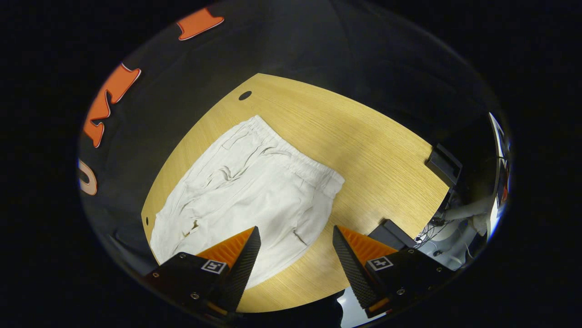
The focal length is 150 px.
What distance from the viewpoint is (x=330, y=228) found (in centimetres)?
20.1

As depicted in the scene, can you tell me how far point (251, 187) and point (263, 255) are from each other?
0.14 meters

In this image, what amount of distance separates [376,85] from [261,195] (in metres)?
0.77

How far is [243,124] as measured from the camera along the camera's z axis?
1.135 feet

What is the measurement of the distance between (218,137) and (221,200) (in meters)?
0.21

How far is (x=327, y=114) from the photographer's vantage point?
0.957 feet

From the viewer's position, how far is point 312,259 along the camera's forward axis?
0.18 m

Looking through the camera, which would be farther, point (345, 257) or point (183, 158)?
point (183, 158)

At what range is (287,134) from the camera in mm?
299

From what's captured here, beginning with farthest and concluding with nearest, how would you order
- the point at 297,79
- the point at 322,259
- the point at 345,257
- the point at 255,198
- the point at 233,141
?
1. the point at 297,79
2. the point at 233,141
3. the point at 255,198
4. the point at 322,259
5. the point at 345,257

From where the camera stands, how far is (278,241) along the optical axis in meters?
0.20

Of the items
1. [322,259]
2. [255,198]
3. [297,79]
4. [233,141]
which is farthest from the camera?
[297,79]

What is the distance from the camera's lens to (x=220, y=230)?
234 mm

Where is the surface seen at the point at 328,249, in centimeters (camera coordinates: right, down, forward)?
(5.5, 14.0, 18.3)

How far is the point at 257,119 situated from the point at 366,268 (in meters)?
0.37

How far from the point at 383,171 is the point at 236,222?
27.5 cm

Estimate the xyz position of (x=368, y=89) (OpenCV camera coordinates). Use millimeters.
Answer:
(398, -462, 587)

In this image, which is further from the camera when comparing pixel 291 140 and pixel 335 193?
pixel 291 140

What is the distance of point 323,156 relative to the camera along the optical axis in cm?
25.6

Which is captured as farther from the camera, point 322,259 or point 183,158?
point 183,158

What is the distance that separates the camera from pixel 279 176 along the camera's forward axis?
0.25 m

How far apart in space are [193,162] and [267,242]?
13.23 inches

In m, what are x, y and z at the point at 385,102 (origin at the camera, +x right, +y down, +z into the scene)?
(0.526, -0.417, 0.617)
